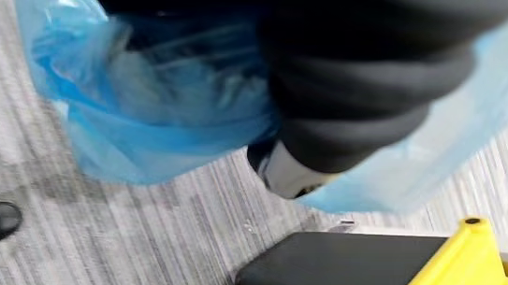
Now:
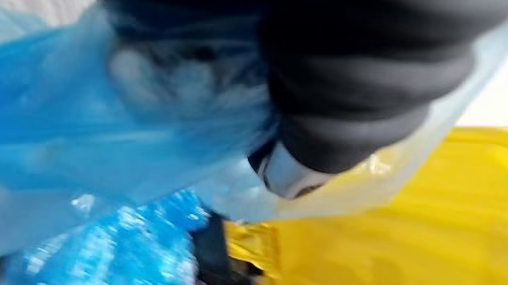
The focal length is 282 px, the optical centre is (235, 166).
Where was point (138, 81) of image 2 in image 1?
moved
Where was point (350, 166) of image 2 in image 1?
on the gripper
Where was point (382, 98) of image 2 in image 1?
on the gripper
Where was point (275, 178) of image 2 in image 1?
on the gripper
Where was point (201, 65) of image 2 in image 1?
moved
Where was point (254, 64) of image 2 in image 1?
on the gripper
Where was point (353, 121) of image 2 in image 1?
on the gripper
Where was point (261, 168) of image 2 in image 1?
on the gripper
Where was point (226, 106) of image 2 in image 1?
moved
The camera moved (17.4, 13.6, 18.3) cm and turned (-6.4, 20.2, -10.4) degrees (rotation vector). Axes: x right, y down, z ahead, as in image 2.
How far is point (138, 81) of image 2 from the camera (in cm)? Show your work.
Same point in image 1: it moved, so can't triangulate
Estimated depth: about 9.0 cm
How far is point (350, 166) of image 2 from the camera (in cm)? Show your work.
Same point in image 1: it moves with the camera, so can't triangulate
Estimated depth: about 8.0 cm
